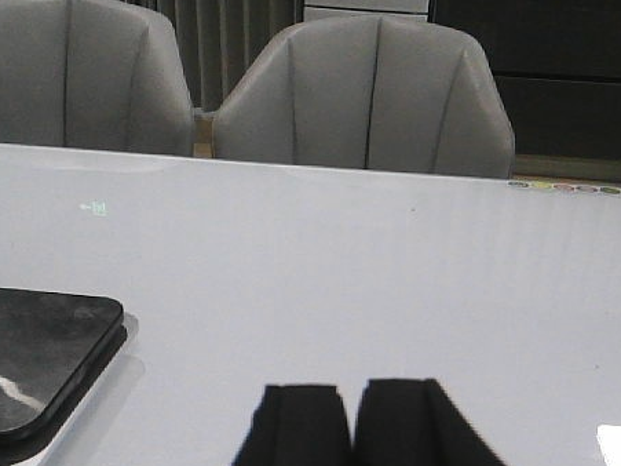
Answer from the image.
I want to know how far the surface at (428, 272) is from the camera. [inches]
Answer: around 23.8 in
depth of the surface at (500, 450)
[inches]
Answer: around 15.4 in
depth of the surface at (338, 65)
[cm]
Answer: around 114.4 cm
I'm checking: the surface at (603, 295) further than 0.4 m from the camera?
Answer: yes
